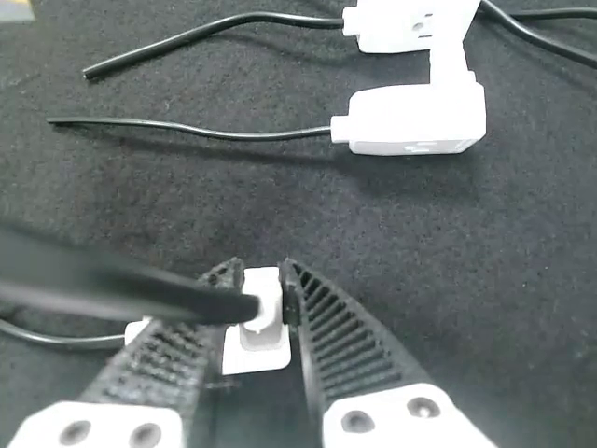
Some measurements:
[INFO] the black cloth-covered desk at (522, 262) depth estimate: 160 mm
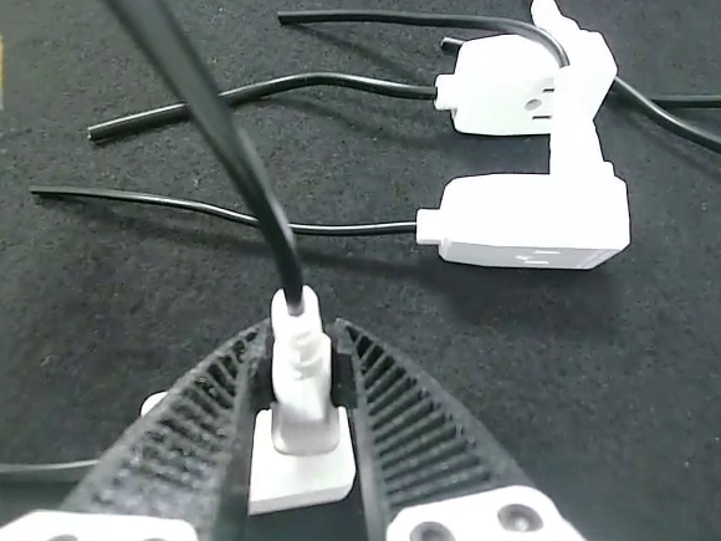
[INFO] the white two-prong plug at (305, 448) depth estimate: 127 mm
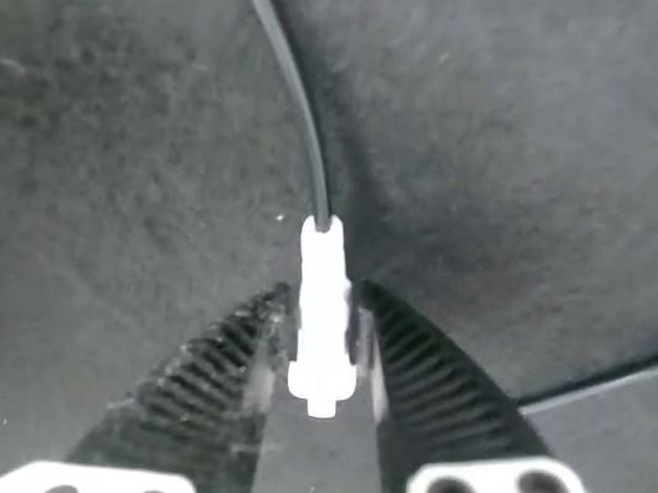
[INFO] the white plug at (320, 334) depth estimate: 123 mm
